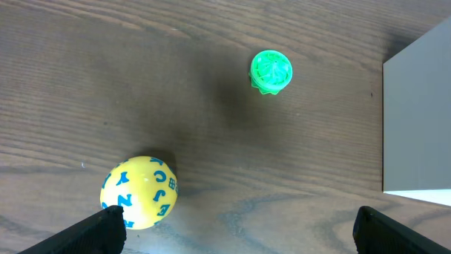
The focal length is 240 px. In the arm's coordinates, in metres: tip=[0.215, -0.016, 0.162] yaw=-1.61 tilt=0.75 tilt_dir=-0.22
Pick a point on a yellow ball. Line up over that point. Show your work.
Yellow ball: pixel (139, 189)
Going straight down, the gripper lands at: (207, 209)
Offset right in the picture ≈ -0.060 m
Offset up in the picture ≈ 0.017 m
Picture right, in the arm's axes = (cos(yaw), sin(yaw)) = (cos(-1.61), sin(-1.61)) = (-0.039, -0.999)
Picture up, in the arm's axes = (-sin(yaw), cos(yaw)) = (0.999, -0.039)
Move = offset right × picture right + offset up × picture up = -0.060 × (-0.039, -0.999) + 0.017 × (0.999, -0.039) = (0.019, 0.059) m
New position = tip + move = (0.215, -0.016) + (0.019, 0.059) = (0.234, 0.043) m
Length of the move = √(0.019² + 0.059²) = 0.062 m
Already lined up (within 0.02 m)? 0.062 ≥ 0.02, so no
